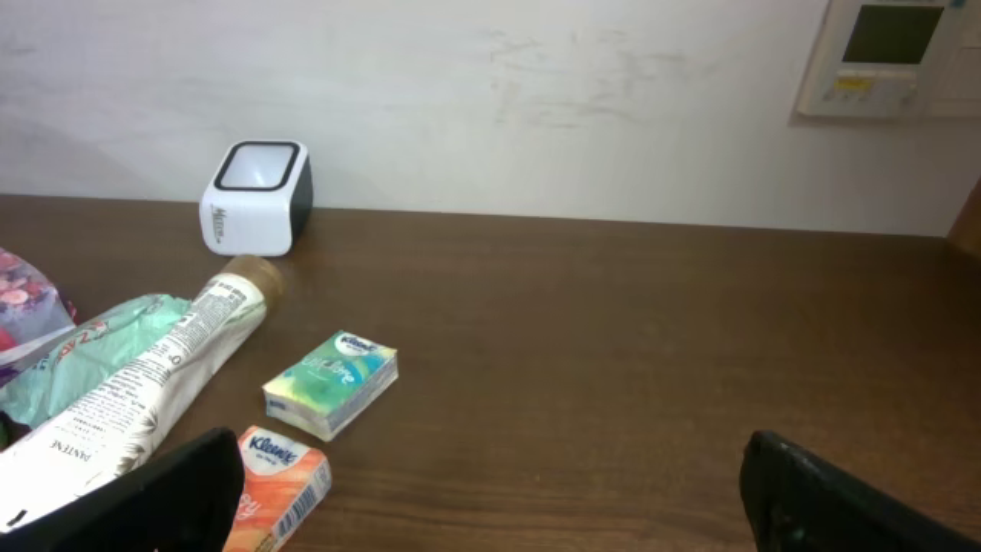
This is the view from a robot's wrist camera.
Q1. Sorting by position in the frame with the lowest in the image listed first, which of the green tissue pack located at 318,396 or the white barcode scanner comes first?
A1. the green tissue pack

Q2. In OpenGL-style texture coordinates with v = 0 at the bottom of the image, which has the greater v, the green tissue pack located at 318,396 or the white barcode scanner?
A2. the white barcode scanner

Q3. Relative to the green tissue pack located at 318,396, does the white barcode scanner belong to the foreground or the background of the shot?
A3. the background

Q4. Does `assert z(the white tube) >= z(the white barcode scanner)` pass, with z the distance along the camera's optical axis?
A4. no

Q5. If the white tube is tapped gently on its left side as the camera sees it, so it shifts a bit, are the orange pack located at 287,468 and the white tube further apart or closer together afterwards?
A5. closer together

